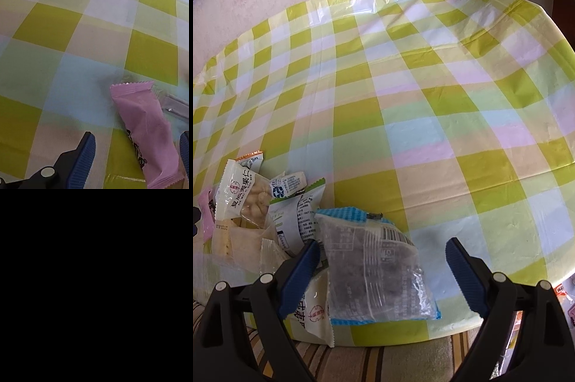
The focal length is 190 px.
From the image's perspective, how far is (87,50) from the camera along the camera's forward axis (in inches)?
6.81

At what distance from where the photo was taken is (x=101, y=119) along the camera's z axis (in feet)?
0.485

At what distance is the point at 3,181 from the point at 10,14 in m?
0.168

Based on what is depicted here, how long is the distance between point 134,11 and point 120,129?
0.477ft

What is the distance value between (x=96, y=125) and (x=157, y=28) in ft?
0.446

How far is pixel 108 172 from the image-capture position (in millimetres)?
131

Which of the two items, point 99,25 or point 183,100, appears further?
point 99,25

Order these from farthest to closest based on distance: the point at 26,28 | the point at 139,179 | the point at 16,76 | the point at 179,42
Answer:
the point at 179,42, the point at 26,28, the point at 16,76, the point at 139,179

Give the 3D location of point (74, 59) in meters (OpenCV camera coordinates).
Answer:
(-0.019, -0.031, 0.167)

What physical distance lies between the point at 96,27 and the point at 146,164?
0.139m

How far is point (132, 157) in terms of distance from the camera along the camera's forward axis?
0.454ft

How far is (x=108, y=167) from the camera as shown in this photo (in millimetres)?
133

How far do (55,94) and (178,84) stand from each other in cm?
11.8

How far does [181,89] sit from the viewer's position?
0.563ft

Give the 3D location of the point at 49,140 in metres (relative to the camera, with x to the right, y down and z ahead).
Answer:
(-0.034, 0.034, 0.135)

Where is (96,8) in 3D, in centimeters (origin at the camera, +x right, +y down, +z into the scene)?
(-0.2, -9.8, 20.0)

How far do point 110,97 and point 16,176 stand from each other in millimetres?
98

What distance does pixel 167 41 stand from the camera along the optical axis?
0.646 ft

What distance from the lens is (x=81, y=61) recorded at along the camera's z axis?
0.167 metres

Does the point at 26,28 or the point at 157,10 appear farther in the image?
the point at 157,10

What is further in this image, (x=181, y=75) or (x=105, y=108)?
(x=181, y=75)

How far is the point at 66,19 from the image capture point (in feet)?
0.609

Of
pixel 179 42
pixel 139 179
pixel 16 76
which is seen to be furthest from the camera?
pixel 179 42
